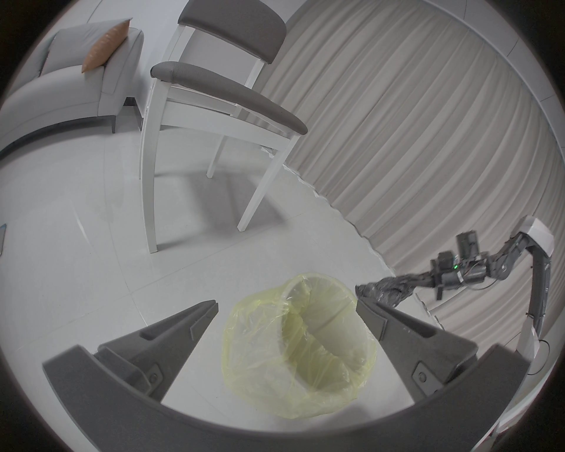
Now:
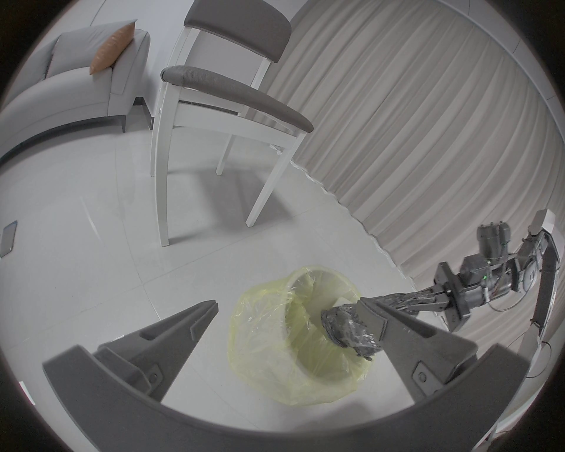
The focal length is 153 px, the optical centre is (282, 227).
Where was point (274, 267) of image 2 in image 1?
[267, 273]
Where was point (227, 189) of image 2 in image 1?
[218, 193]
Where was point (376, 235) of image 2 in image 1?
[369, 237]
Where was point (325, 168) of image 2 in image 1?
[317, 171]
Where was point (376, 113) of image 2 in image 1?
[368, 116]
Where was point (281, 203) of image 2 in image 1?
[274, 207]
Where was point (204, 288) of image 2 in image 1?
[195, 297]
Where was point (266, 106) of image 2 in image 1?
[259, 106]
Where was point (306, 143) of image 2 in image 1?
[299, 146]
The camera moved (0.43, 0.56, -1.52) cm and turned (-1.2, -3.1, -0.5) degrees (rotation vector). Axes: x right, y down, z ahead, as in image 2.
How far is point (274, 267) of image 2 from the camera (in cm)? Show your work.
Same point in image 1: (267, 273)
Lens distortion: small
Corrected for the turn = (267, 273) rotated by (1.2, 3.1, 0.5) degrees = (275, 269)
Shift in y = 269 - 267 = 2 px, too small to triangulate
Depth ~ 56.3 cm
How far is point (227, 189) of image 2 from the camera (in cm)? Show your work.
Same point in image 1: (218, 193)
Lens distortion: small
Corrected for the turn = (218, 193) rotated by (1.2, 3.1, 0.5) degrees = (228, 190)
Shift in x = 228 - 227 = 1 px, too small to triangulate
Depth ~ 72.1 cm
